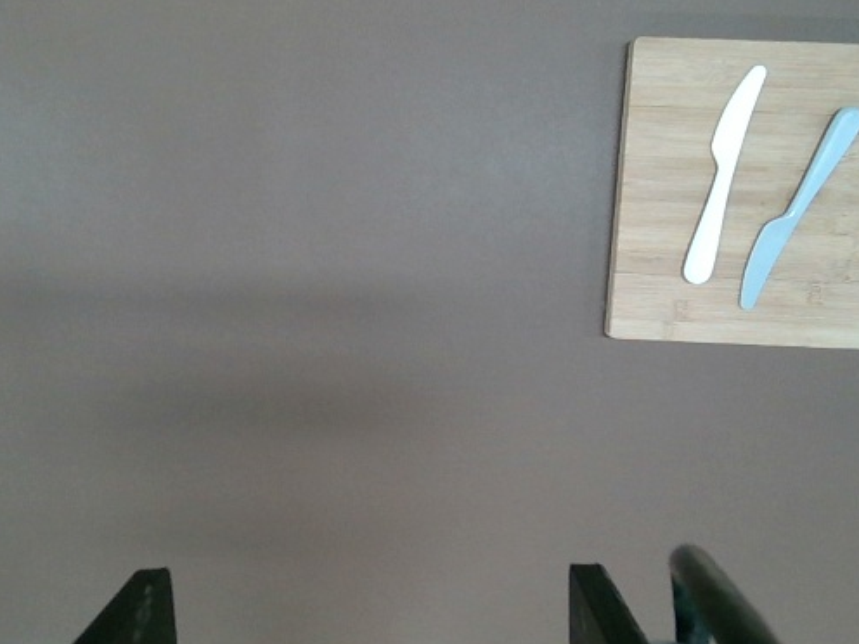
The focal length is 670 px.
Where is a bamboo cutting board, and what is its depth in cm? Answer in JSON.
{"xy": [844, 286], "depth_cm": 54.6}
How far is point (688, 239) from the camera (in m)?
0.54
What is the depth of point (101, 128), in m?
0.55
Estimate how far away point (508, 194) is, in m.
0.55
